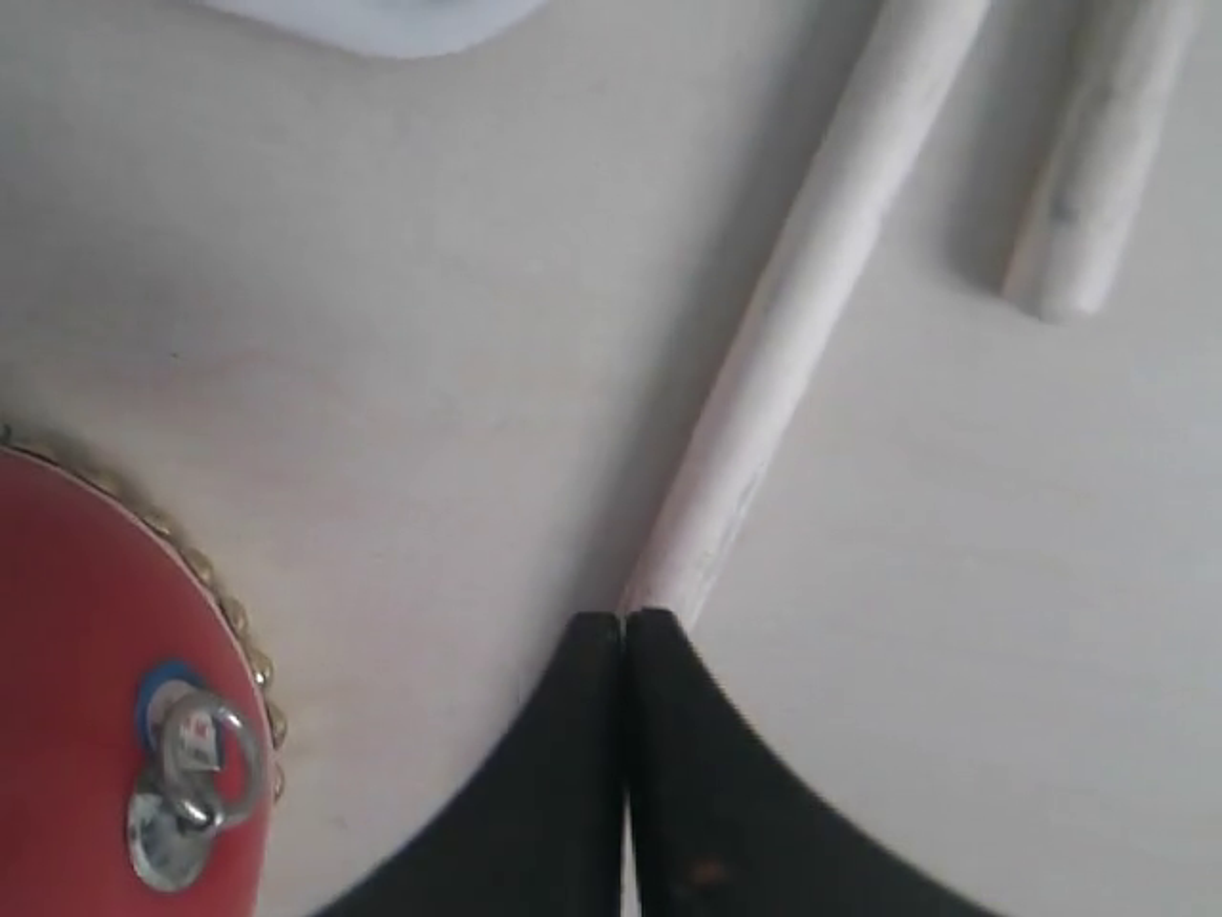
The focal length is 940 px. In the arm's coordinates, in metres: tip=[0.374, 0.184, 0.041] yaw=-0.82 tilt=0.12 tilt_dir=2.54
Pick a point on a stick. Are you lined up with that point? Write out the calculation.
Stick: at (919, 46)
Spot straight below the gripper: (650, 486)
Error right in the image ≈ 0.038 m
Error up in the image ≈ 0.076 m
Image right, in the arm's axes = (cos(yaw), sin(yaw)) = (cos(-0.82), sin(-0.82)) = (0.682, -0.731)
Image up, in the arm's axes = (-sin(yaw), cos(yaw)) = (0.731, 0.682)
Move = error right * image right + error up * image up = 0.038 * (0.682, -0.731) + 0.076 * (0.731, 0.682) = (0.081, 0.024) m
Target = tip + move = (0.374, 0.184) + (0.081, 0.024) = (0.455, 0.208) m
Distance to move = sqrt(0.081^2 + 0.024^2) = 0.084 m
Lined up (within 0.02 m)? 0.084 >= 0.02, so no
